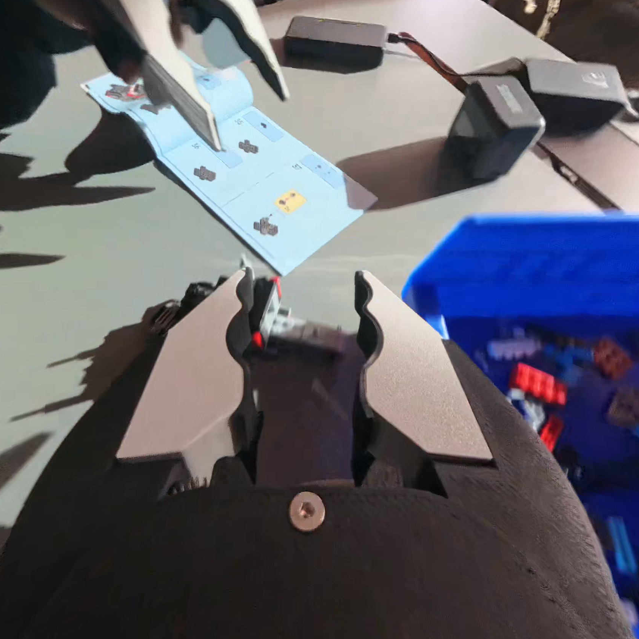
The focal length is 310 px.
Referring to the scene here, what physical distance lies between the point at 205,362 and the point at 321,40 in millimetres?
453

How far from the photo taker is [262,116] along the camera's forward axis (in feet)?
1.09

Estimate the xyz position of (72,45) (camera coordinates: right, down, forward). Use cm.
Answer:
(-19.9, -22.1, 22.4)

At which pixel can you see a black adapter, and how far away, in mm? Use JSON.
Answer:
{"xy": [581, 91], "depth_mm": 329}

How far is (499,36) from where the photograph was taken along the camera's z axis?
1.364ft

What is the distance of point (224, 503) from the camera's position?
0.172 ft

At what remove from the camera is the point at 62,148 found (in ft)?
1.00

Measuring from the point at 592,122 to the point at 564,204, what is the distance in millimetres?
139

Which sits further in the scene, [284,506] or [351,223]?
[351,223]

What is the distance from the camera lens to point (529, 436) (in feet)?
0.23

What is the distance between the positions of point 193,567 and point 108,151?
1.300 feet

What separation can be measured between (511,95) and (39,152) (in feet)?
1.54

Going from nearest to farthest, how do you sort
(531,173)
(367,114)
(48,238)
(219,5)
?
(219,5)
(48,238)
(531,173)
(367,114)

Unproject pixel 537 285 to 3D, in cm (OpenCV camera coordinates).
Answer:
(14.9, -2.5, 21.5)

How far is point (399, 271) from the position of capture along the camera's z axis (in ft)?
0.87

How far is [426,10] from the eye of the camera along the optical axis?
437 millimetres

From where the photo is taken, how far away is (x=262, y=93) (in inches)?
13.77

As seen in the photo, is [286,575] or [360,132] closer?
[286,575]
